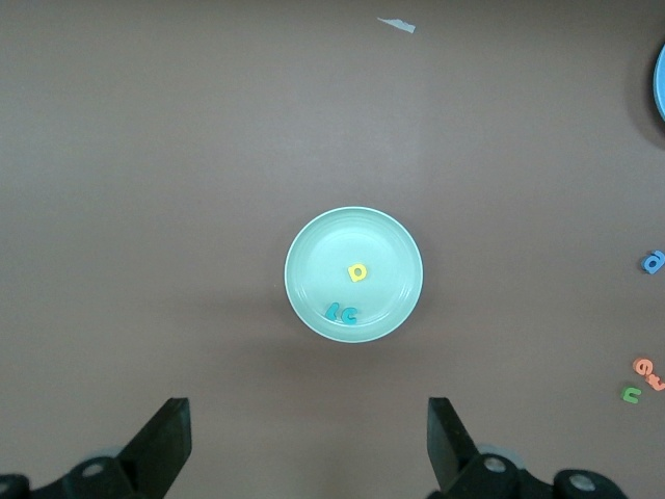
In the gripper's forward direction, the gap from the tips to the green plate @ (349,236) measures 16.9 inches.
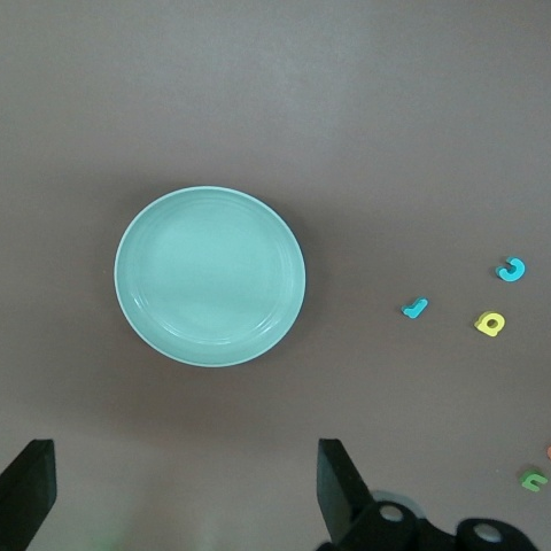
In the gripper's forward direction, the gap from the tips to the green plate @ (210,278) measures 12.5 inches.
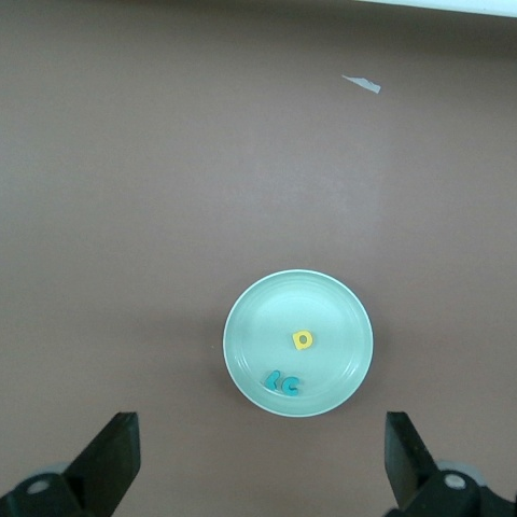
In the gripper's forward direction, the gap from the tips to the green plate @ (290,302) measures 15.8 inches.
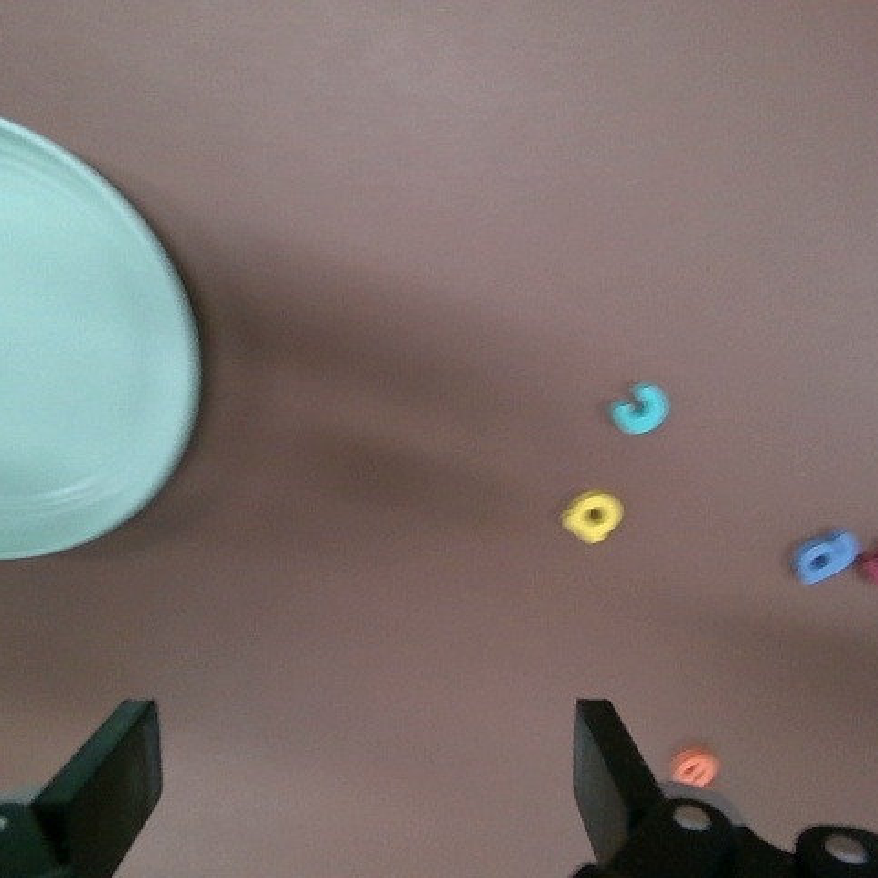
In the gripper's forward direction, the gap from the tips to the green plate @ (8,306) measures 6.1 inches.
